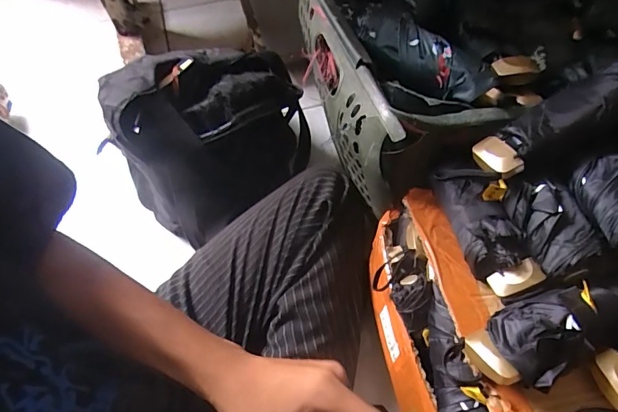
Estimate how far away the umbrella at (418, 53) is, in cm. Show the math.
Opposite edges: (341, 5), (480, 96)
True span ≈ 17.0 cm
Apparent span = √((480 − 341)² + (96 − 5)²) = 166 px
Focal length ≈ 430 px
Depth = focal length × true span / apparent span = 430 × 17.0 / 166 = 44.0 cm
